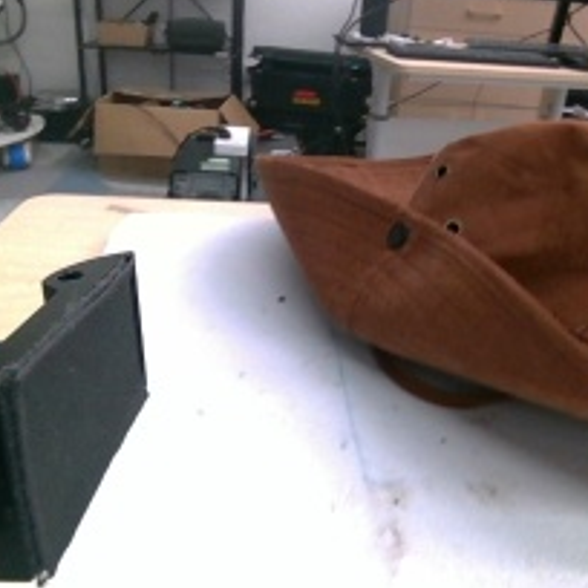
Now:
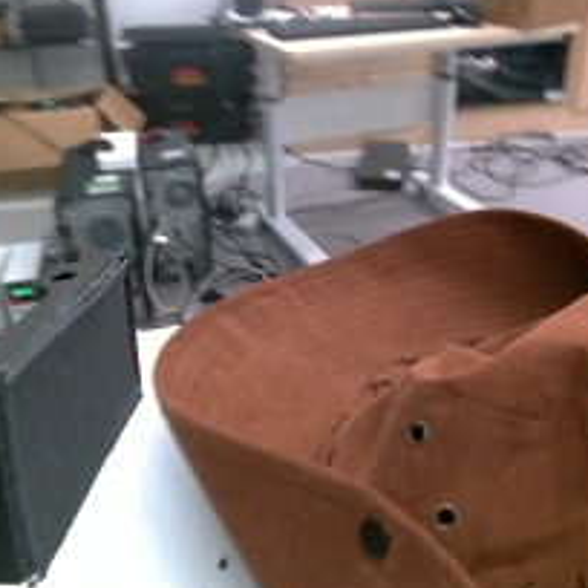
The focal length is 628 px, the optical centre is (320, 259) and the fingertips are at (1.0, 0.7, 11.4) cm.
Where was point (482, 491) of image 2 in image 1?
[483, 215]
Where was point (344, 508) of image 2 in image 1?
[380, 219]
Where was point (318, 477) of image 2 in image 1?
[364, 194]
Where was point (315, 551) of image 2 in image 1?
[354, 251]
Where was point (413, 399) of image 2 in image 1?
[443, 152]
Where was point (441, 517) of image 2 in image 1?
[449, 226]
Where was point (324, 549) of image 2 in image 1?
[361, 248]
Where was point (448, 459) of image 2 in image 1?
[461, 189]
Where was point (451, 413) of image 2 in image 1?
[468, 157]
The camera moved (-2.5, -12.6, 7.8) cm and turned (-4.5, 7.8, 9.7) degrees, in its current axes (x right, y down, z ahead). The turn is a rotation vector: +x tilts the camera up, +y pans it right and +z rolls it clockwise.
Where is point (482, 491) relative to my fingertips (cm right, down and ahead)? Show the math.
Same point in image 1: (483, 215)
Lens distortion: small
Corrected for the turn = (483, 215) rotated by (4.5, -7.8, -9.7) degrees = (382, 148)
Disparity in y = 148 − 491 = -343 px
Pixels from centre = 148 − 259 = -111 px
Depth = (focal length × move down − pixels from centre × move ahead) / disparity = (628 × (-12.6) − (-111) × 7.8) / (-343) = (-7912.8 − (-865.8)) / (-343) = -7047 / (-343) = 20.5 cm
Right of the camera = (x − centre x) × depth / focal length = (482 − 320) × 20.5 / 628 = 5.3 cm
Down from the camera = (y − centre y) × depth / focal length = (491 − 259) × 20.5 / 628 = 7.6 cm
From the fingertips = (right, down, depth) − fingertips = (5.3, 7.6, 20.5) − (1.0, 0.7, 11.4) = (4.3, 6.9, 9.1) cm
Between the fingers? no
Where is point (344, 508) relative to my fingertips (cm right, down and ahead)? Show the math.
Same point in image 1: (380, 219)
Lens distortion: small
Corrected for the turn = (380, 219) rotated by (4.5, -7.8, -9.7) degrees = (283, 167)
Disparity in y = 167 − 508 = -341 px
Pixels from centre = 167 − 259 = -92 px
Depth = (focal length × move down − pixels from centre × move ahead) / disparity = (628 × (-12.6) − (-92) × 7.8) / (-341) = (-7912.8 − (-717.6)) / (-341) = -7195.2 / (-341) = 21.1 cm
Right of the camera = (x − centre x) × depth / focal length = (344 − 320) × 21.1 / 628 = 0.8 cm
Down from the camera = (y − centre y) × depth / focal length = (508 − 259) × 21.1 / 628 = 8.4 cm
From the fingertips = (right, down, depth) − fingertips = (0.8, 8.4, 21.1) − (1.0, 0.7, 11.4) = (-0.2, 7.7, 9.7) cm
Between the fingers? no
